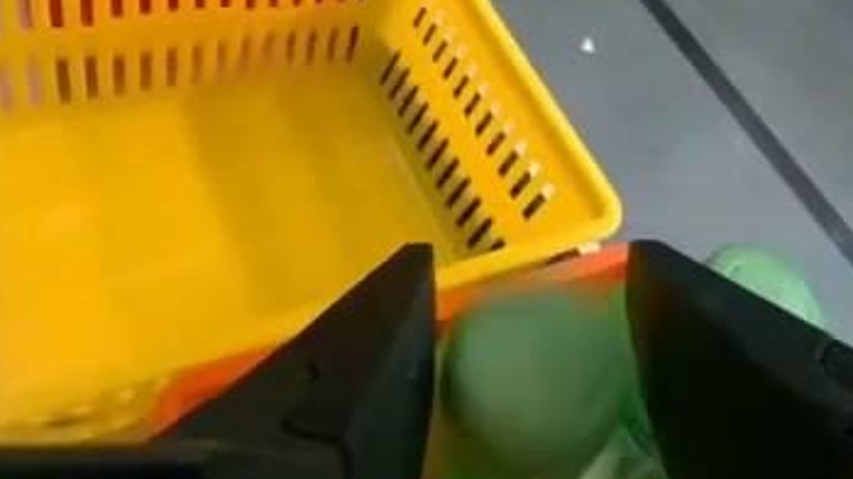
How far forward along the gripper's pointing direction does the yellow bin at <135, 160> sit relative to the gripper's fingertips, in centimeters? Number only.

10.4

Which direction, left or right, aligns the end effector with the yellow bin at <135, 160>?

left

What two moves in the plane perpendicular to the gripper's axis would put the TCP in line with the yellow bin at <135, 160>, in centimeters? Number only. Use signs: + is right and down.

[-10.2, 2.7]

